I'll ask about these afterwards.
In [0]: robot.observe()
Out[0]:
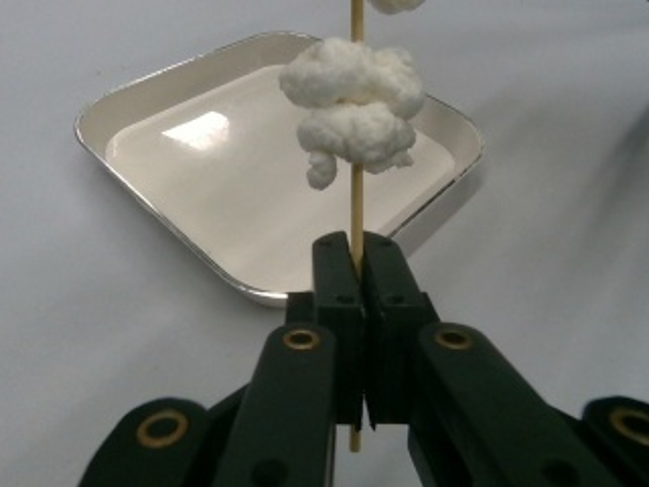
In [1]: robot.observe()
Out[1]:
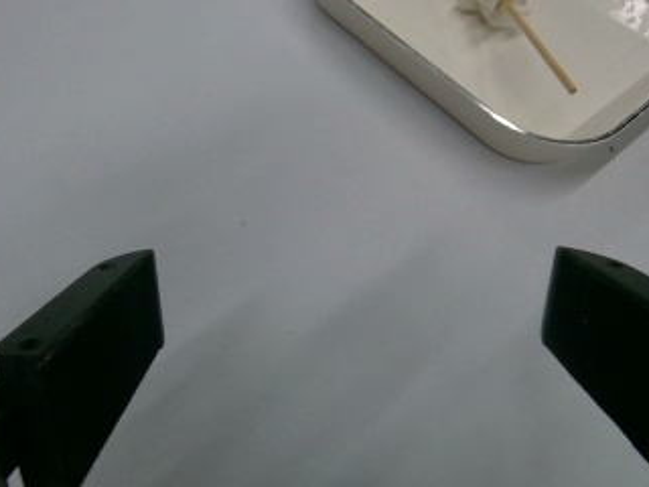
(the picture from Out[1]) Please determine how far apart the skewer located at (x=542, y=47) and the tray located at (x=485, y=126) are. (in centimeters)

6.6 cm

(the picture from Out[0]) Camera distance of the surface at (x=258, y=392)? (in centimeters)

5.9 cm

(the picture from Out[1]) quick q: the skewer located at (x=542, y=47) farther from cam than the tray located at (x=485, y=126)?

yep

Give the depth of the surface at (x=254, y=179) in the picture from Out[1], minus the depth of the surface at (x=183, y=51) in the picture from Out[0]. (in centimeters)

-12.7 cm

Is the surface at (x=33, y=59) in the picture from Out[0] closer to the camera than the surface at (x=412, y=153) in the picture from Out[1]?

nope

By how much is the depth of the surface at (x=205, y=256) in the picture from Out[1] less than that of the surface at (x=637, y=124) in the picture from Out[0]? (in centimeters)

13.6 cm

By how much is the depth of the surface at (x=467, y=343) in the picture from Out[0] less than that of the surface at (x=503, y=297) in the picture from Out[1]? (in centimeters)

6.7 cm

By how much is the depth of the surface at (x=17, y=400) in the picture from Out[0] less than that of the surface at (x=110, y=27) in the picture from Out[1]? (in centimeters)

4.9 cm

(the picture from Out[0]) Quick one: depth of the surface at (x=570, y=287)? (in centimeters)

18.3 cm

